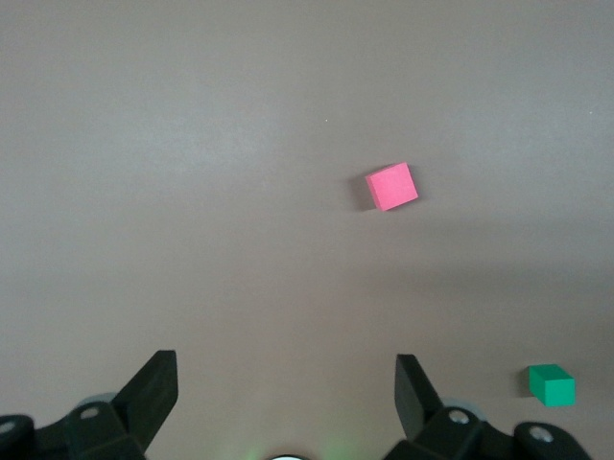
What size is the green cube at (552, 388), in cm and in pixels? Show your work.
Physical span ≈ 6.8 cm
Edge pixels: (551, 365), (553, 406)
Span in the image = √((553 - 551)² + (406 - 365)²) = 41 px
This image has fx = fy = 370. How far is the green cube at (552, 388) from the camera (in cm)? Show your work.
Distance from the camera = focal length × physical span / span in the image = 370 × 6.8 / 41 = 61.4 cm
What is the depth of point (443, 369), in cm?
68.1
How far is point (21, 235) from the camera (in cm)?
66.3
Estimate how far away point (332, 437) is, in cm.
70.8
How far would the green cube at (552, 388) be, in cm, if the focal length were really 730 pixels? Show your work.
Distance from the camera = focal length × physical span / span in the image = 730 × 6.8 / 41 = 121.1 cm
